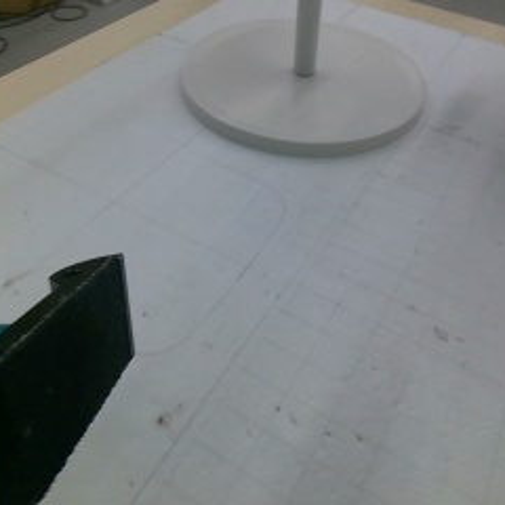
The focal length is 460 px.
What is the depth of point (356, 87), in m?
0.380
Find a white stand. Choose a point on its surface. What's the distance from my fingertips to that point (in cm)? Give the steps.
Where the fingertips would meet: pixel (329, 278), depth: about 11.2 cm
White stand: pixel (335, 110), depth: about 35.5 cm
Forward = object depth - fingertip depth = 35.5 - 11.2 = 24.3 cm
Right of the fingertips: about 2.8 cm
Down from the fingertips: about -11.6 cm
Distance = sqrt(forward^2 + right^2 + down^2) = sqrt(24.3^2 + 2.8^2 + (-11.6)^2) = 27.1 cm
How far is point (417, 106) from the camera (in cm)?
36.7
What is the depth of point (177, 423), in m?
0.200
